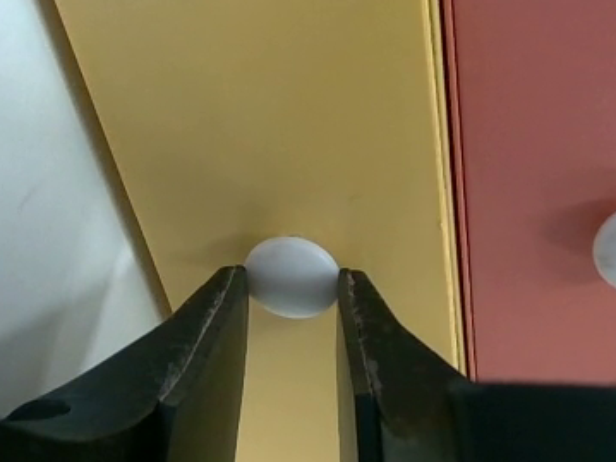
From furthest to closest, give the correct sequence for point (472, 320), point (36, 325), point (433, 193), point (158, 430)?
1. point (472, 320)
2. point (433, 193)
3. point (36, 325)
4. point (158, 430)

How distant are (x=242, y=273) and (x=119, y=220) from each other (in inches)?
1.13

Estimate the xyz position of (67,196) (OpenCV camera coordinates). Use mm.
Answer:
(-45, -6, 125)

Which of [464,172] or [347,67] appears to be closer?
[347,67]

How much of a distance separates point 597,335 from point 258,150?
0.358 feet

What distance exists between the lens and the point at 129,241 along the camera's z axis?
5.83 inches

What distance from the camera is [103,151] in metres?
0.139

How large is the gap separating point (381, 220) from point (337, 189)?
0.039 feet

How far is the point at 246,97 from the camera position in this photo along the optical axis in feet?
0.416

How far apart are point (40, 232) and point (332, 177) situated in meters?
0.056

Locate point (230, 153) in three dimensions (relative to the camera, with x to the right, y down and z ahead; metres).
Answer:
(-0.015, -0.016, 0.135)

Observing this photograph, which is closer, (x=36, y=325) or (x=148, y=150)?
(x=36, y=325)

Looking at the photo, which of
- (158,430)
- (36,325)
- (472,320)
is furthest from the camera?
(472,320)

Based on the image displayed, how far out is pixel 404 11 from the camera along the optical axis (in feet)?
0.375

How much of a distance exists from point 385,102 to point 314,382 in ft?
0.267

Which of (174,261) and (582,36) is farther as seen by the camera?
(174,261)

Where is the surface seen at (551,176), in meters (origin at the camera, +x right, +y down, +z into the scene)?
(0.055, -0.012, 0.151)

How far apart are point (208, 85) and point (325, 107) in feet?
0.074

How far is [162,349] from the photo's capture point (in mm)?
96

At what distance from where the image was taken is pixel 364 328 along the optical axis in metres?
0.105

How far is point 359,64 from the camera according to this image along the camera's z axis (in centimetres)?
12.1

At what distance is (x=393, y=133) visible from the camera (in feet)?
0.421

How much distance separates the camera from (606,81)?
13.4 centimetres
